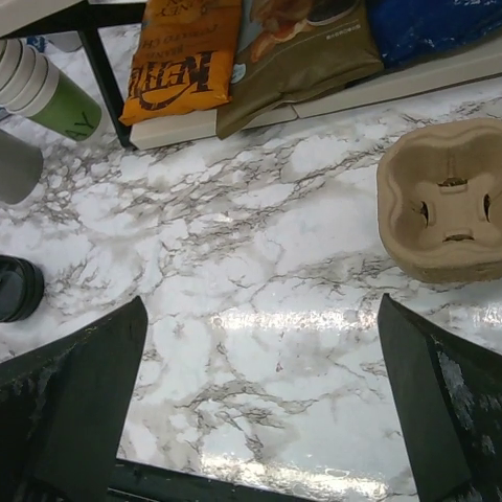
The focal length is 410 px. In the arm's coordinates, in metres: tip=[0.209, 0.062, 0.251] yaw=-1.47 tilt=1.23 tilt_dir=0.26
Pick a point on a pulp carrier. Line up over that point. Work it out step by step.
Pulp carrier: at (484, 199)
Where the gripper would land: (390, 355)
Gap right in the picture ~ 0.091 m
Gap up in the picture ~ 0.106 m
Picture right, in the arm's axes = (cos(yaw), sin(yaw)) = (cos(-1.47), sin(-1.47)) = (0.101, -0.995)
Picture up, in the arm's axes = (-sin(yaw), cos(yaw)) = (0.995, 0.101)
Move = gap right * picture right + gap up * picture up = 0.091 * (0.101, -0.995) + 0.106 * (0.995, 0.101) = (0.115, -0.080) m
Goal = tip + move = (0.209, 0.062) + (0.115, -0.080) = (0.324, -0.018) m
Distance to move = sqrt(0.115**2 + (-0.080)**2) = 0.140 m
Lined up before moving (within 0.02 m)? 0.140 >= 0.02, so no
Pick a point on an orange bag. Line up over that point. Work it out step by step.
Orange bag: at (183, 58)
Where the gripper would land: (390, 355)
Gap right in the picture ~ -0.192 m
Gap up in the picture ~ 0.345 m
Picture right, in the arm's axes = (cos(yaw), sin(yaw)) = (cos(-1.47), sin(-1.47)) = (0.101, -0.995)
Picture up, in the arm's axes = (-sin(yaw), cos(yaw)) = (0.995, 0.101)
Move = gap right * picture right + gap up * picture up = -0.192 * (0.101, -0.995) + 0.345 * (0.995, 0.101) = (0.324, 0.226) m
Goal = tip + move = (0.209, 0.062) + (0.324, 0.226) = (0.533, 0.288) m
Distance to move = sqrt(0.324**2 + 0.226**2) = 0.395 m
Lined up before moving (within 0.02 m)? 0.395 >= 0.02, so no
